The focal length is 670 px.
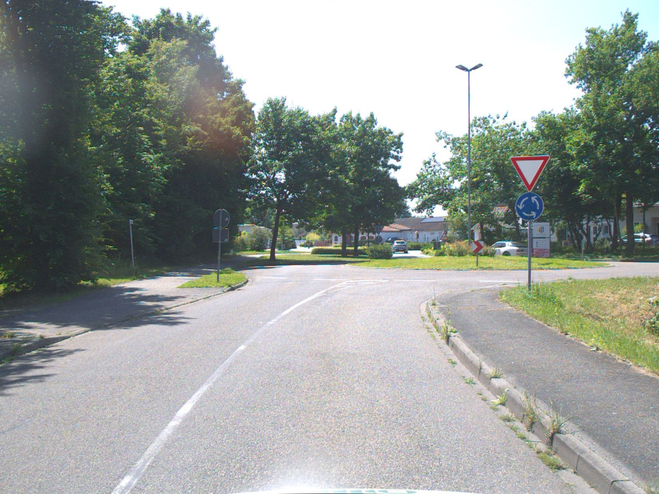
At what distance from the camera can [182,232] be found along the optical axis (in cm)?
3742

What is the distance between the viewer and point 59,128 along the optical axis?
19.3 m

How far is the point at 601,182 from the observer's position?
43.9m

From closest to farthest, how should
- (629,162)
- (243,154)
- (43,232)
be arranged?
(43,232) → (243,154) → (629,162)

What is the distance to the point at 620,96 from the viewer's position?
4737 centimetres

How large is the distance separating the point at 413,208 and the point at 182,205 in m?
30.4

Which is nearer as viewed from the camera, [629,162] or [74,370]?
[74,370]

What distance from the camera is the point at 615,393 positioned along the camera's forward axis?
6.20 m

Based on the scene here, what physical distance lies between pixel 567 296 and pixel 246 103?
40033mm

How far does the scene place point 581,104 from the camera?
47753 millimetres

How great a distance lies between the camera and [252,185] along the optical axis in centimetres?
4285

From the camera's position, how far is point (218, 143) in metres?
38.6

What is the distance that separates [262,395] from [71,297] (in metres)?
14.1

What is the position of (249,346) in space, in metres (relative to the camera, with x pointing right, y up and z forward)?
(-1.18, -1.40, 9.81)

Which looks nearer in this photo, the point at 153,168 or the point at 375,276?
the point at 375,276

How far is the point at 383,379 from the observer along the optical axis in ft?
24.7

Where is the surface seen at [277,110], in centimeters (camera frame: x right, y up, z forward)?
(-346, 869, 4419)

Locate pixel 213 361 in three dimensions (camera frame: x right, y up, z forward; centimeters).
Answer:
(-150, -140, 857)

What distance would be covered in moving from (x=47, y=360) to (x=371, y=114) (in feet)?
171

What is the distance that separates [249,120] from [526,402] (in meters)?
41.1

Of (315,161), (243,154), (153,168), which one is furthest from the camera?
(315,161)

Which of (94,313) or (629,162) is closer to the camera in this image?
(94,313)

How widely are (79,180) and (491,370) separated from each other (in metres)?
15.6
